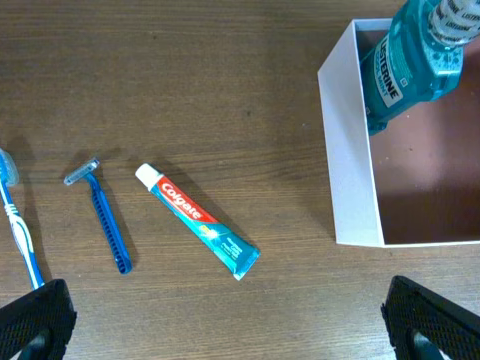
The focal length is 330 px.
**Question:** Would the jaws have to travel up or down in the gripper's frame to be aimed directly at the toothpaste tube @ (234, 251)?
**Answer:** down

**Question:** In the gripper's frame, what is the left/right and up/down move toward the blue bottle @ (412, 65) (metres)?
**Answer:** 0.132 m right, 0.044 m up

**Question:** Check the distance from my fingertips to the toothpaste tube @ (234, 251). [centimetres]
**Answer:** around 22.2 cm

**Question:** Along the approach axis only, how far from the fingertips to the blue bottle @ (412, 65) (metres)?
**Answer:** around 0.178 m

